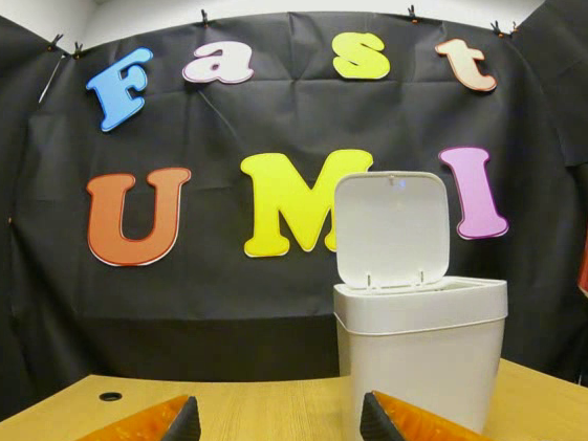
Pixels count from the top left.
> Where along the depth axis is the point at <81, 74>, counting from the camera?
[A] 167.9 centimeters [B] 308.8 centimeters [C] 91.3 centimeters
C
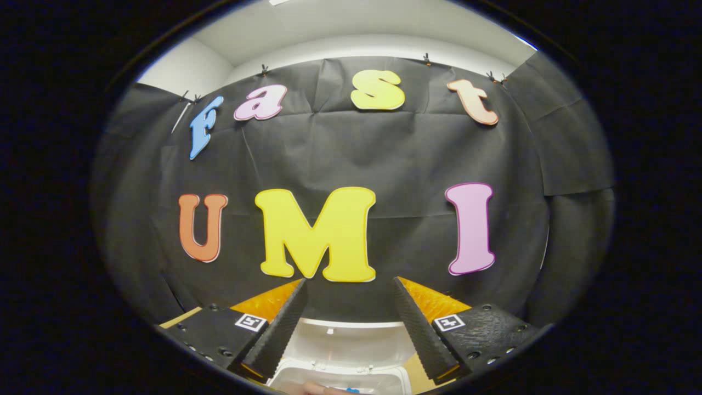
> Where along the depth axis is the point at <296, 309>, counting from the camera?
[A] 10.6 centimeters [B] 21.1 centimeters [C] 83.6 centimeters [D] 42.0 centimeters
A
